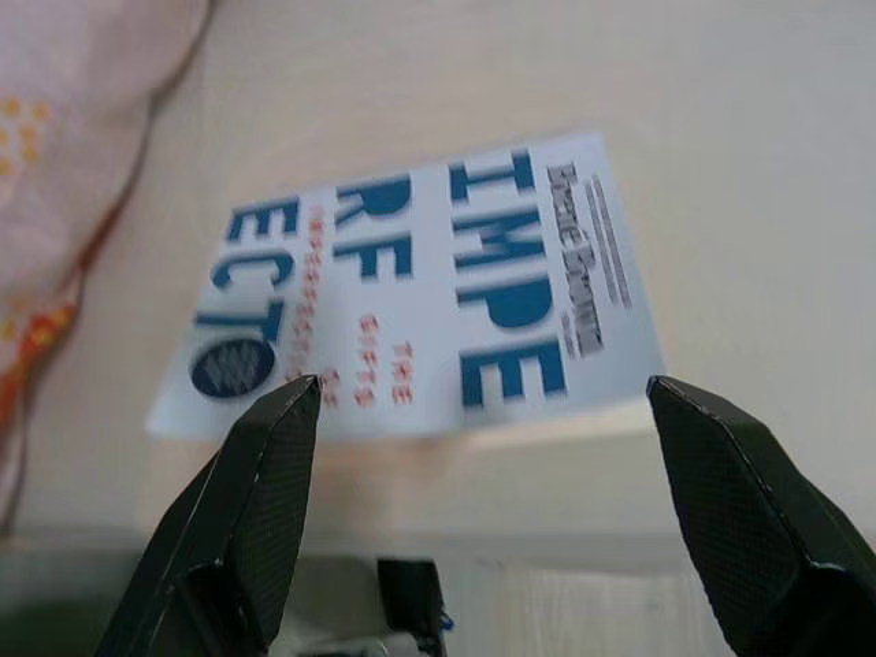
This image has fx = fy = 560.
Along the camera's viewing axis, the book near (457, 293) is 26.2cm out.
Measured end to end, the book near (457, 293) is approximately 22.0cm.
